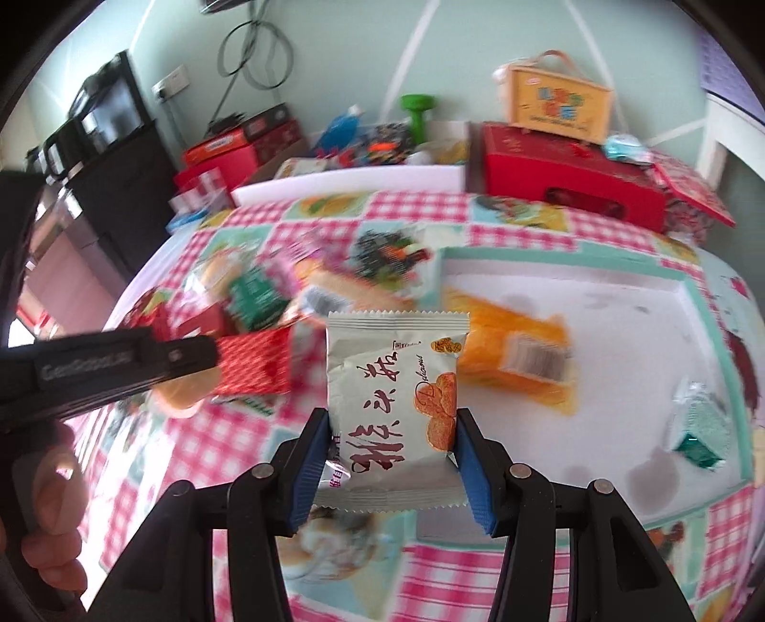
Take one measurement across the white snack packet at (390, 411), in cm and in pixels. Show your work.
Physical size ≈ 5.0 cm
Edges: (329, 410), (455, 413)
Size in pixels = √((455 − 329)² + (413 − 410)²) = 126 px
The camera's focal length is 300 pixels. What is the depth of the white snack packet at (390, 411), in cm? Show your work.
Depth = focal length × physical size / size in pixels = 300 × 5.0 / 126 = 11.9 cm
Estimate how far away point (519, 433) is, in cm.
17.7
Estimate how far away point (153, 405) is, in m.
0.24
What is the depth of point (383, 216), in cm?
33.2
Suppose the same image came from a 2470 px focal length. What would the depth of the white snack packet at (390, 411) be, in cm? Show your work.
Depth = focal length × physical size / size in pixels = 2470 × 5.0 / 126 = 98.0 cm
